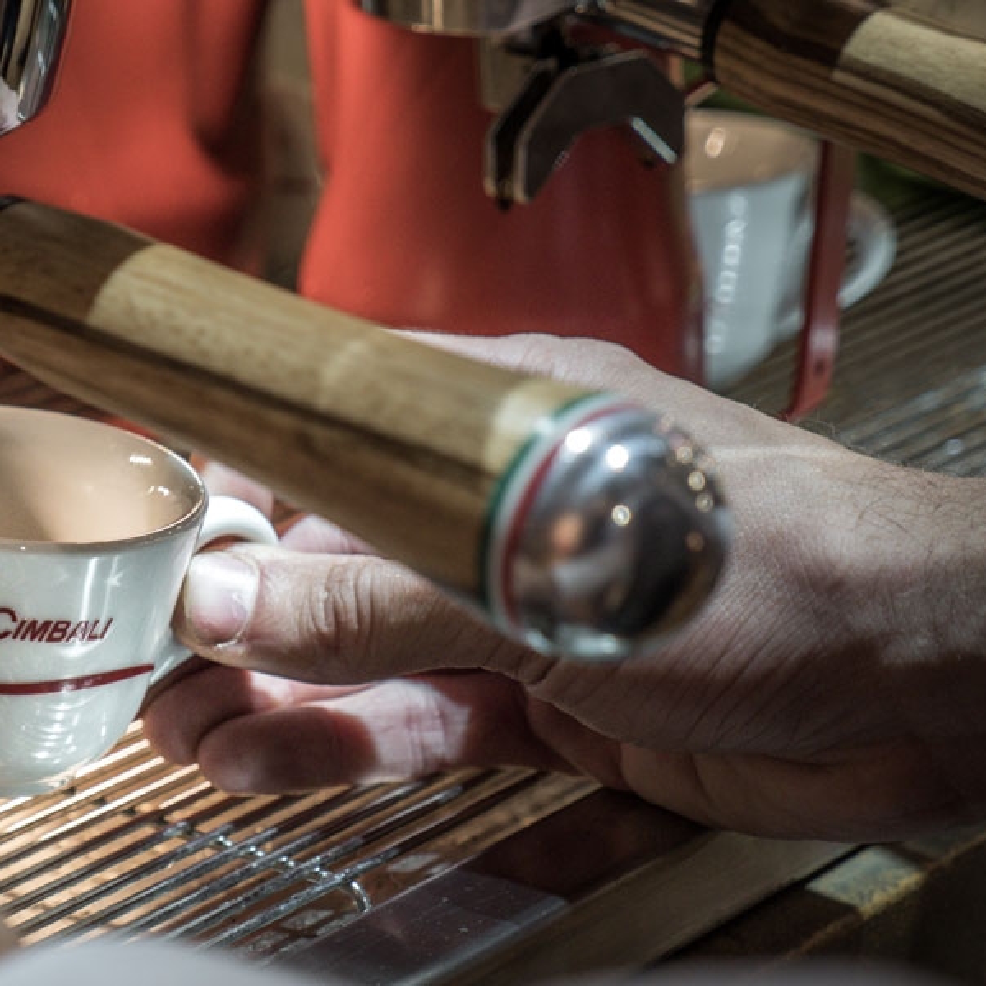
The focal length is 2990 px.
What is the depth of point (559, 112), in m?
0.426
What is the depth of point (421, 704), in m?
0.503
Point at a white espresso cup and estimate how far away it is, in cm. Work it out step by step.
Pixel: (28, 582)
Endpoints: (17, 408), (40, 791)
Span in pixels = sqrt((40 - 17)**2 + (791 - 408)**2) = 384 px
Real span ~ 6.0 cm
Distance = focal length * real span / span in pixels = 2990 * 6.0 / 384 = 46.7 cm
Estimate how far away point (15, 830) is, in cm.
47.0
